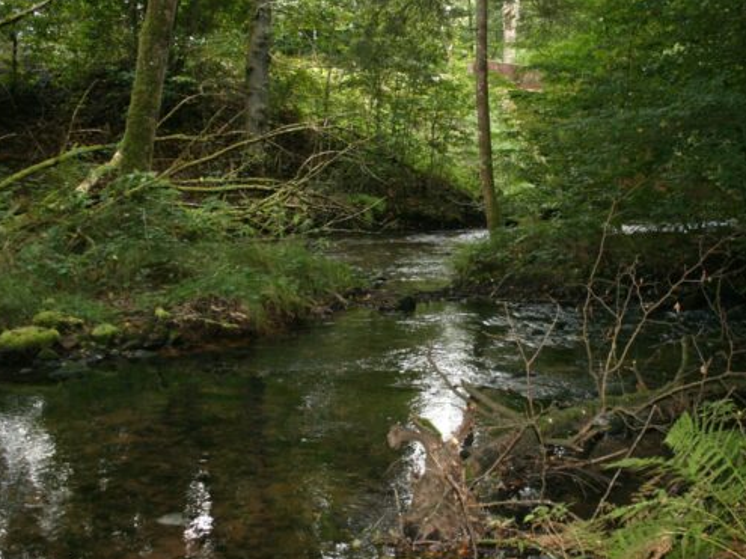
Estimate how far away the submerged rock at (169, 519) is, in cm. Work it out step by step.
Endpoints: (155, 519), (186, 519)
Real size ≈ 18.6 cm
Size in the image = 186 − 155 = 31 px
Focal length ≈ 780 px
Depth = focal length × real size ÷ size in the image = 780 × 18.6 ÷ 31 = 468.0 cm
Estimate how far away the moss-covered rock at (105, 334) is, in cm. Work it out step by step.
Endpoints: (89, 333), (121, 333)
Real size ≈ 37.4 cm
Size in the image = 121 − 89 = 32 px
Depth = focal length × real size ÷ size in the image = 780 × 37.4 ÷ 32 = 911.6 cm
